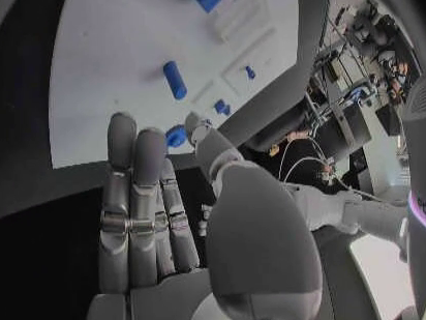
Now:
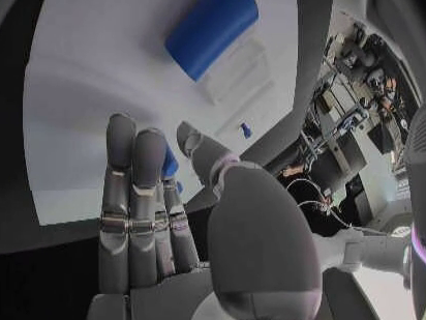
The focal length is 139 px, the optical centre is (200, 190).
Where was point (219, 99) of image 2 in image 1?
[226, 38]
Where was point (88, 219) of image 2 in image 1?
[101, 160]
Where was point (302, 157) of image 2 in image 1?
[307, 124]
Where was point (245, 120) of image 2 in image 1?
[250, 63]
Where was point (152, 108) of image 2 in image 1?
[168, 39]
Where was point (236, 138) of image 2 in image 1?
[241, 80]
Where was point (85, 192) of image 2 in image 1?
[99, 125]
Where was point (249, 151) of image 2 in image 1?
[255, 100]
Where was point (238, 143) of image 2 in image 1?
[243, 86]
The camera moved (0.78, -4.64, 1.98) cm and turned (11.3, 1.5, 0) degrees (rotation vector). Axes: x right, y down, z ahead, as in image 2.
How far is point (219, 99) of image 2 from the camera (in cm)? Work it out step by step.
In image 1: (226, 38)
Lens distortion: too large to triangulate
Estimated depth ~ 16.1 cm
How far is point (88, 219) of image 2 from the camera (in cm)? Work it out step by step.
In image 1: (101, 160)
Lens distortion: too large to triangulate
Estimated depth ~ 21.7 cm
